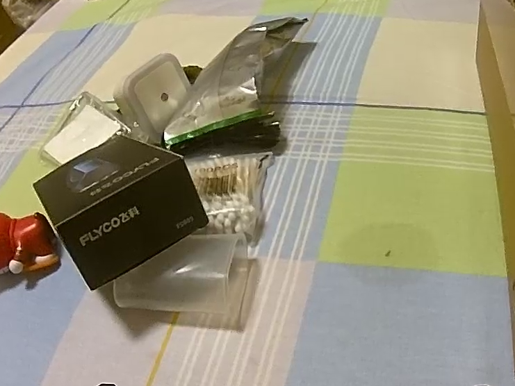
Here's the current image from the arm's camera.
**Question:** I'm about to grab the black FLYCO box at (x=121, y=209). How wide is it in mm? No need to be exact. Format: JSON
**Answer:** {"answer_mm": 79}

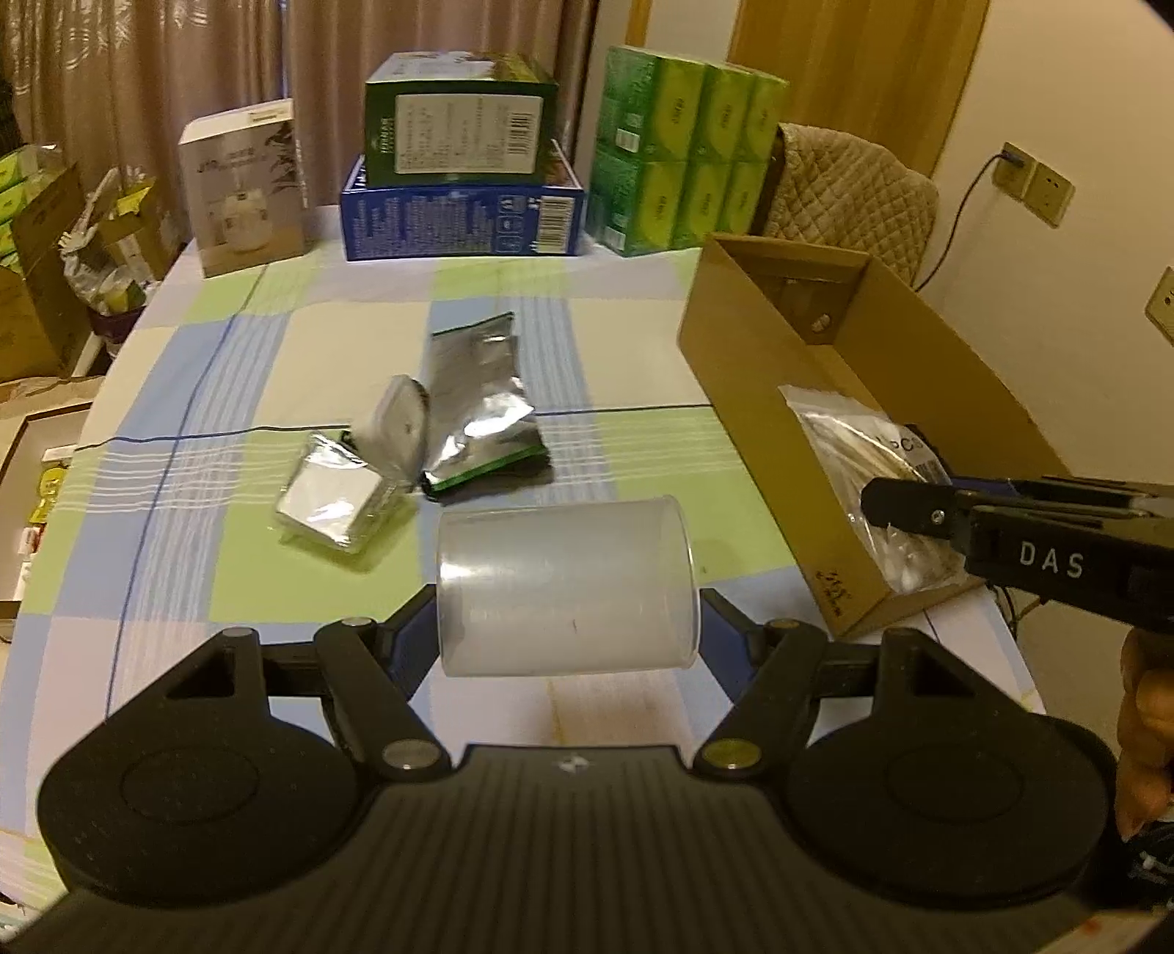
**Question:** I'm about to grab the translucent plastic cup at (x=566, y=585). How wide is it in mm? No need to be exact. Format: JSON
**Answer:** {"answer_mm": 47}

